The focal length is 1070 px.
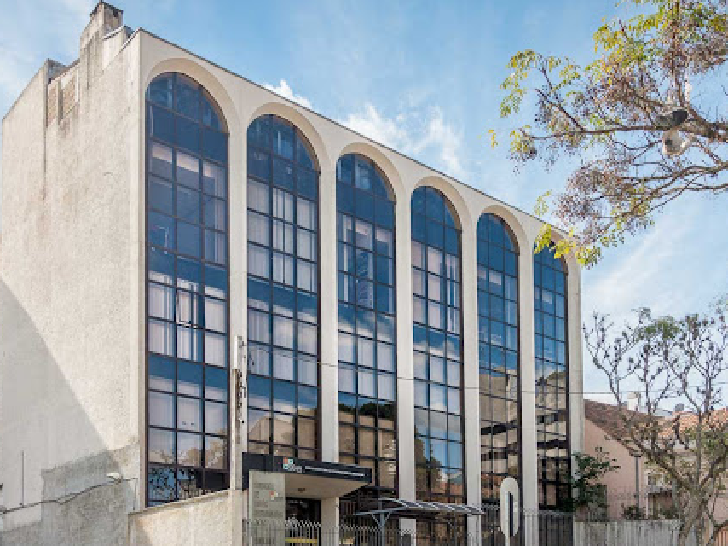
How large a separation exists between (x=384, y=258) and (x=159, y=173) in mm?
8324

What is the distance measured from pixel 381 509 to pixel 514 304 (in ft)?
35.2

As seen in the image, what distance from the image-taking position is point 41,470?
28.5m

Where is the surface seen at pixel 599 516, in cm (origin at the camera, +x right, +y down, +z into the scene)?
(824, 851, 3697)

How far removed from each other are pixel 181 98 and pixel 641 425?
46.7 ft

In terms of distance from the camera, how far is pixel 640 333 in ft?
80.2

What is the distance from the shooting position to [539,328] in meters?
38.2

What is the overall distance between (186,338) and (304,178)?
6487 mm

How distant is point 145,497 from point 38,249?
918 cm

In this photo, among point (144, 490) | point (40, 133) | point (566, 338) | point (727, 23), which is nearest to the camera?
point (727, 23)

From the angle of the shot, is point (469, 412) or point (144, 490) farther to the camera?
point (469, 412)

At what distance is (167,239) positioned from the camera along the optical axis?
88.2ft

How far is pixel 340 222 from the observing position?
31617mm

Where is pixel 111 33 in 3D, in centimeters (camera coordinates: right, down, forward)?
(-659, -626, 2842)

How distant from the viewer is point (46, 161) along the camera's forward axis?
102 ft

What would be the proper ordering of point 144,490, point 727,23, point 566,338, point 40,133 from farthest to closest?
point 566,338 > point 40,133 > point 144,490 > point 727,23

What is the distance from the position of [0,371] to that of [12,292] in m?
2.41

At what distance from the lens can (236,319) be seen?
2771 cm

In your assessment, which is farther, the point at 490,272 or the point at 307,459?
the point at 490,272

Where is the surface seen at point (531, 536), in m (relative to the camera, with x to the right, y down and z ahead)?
(5.41, 8.52, 34.22)

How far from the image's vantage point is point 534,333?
37.8m

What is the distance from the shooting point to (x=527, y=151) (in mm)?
11698

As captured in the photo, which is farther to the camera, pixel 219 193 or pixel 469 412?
pixel 469 412
